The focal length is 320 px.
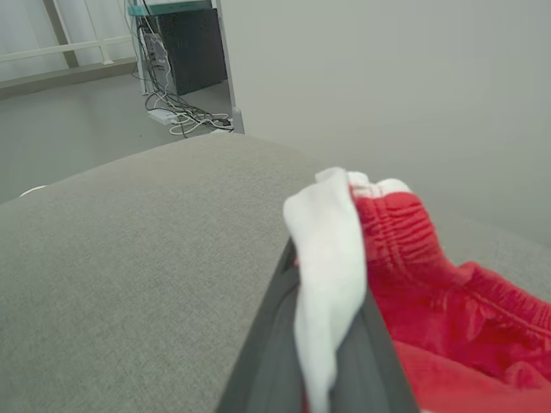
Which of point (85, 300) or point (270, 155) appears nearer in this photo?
point (85, 300)

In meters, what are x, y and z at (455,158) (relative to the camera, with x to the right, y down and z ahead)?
(0.342, -0.093, 0.565)

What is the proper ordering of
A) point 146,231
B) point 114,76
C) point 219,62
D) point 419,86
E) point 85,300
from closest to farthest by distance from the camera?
1. point 85,300
2. point 146,231
3. point 419,86
4. point 219,62
5. point 114,76

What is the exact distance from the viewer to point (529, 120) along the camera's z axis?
446 mm

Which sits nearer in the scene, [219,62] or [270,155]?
[270,155]

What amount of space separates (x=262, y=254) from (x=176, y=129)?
1.572 m

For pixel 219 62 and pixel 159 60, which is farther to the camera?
pixel 219 62

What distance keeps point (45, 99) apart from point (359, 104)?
7.850ft

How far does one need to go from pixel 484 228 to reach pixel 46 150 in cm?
194.0

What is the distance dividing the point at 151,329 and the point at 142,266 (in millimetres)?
72

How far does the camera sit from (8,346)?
0.247m

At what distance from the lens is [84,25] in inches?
96.62

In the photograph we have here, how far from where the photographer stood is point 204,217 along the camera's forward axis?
13.58 inches

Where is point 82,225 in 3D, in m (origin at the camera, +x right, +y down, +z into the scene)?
(-0.198, 0.019, 0.359)

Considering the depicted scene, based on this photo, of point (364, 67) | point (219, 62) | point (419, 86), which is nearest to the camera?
point (419, 86)

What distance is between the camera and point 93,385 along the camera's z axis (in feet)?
0.690

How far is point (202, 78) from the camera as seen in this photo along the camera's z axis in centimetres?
221.8

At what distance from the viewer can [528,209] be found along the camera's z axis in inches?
19.50

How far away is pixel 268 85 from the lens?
92.1 cm

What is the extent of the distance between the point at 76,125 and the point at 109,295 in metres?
1.970

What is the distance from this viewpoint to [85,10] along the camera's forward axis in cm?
242.1

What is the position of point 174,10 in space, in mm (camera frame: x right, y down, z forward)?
(-561, -1108, 1868)

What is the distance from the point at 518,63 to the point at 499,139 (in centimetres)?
12.2
